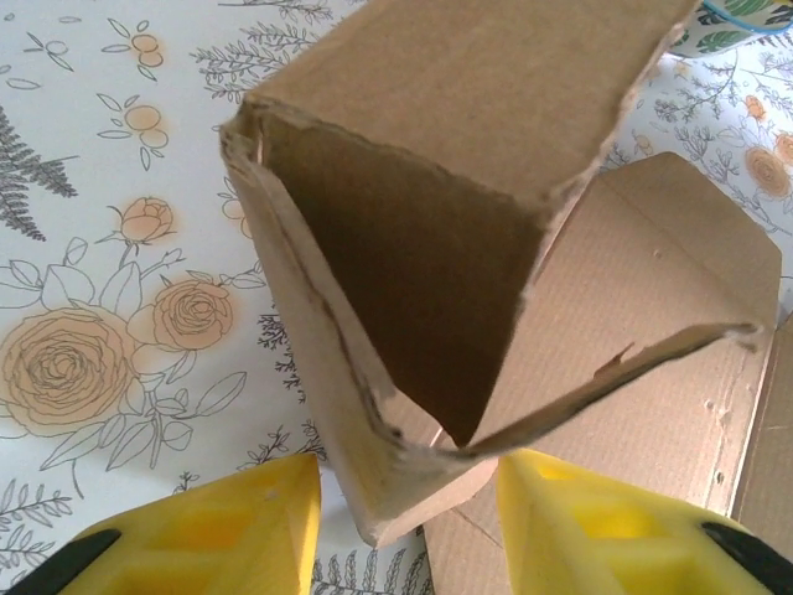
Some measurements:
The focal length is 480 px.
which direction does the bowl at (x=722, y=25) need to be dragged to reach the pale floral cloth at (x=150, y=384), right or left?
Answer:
Left.
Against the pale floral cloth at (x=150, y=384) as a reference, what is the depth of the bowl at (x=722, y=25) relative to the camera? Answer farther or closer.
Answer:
Farther.
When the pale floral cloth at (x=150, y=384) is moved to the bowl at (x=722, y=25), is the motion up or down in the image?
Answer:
Up.
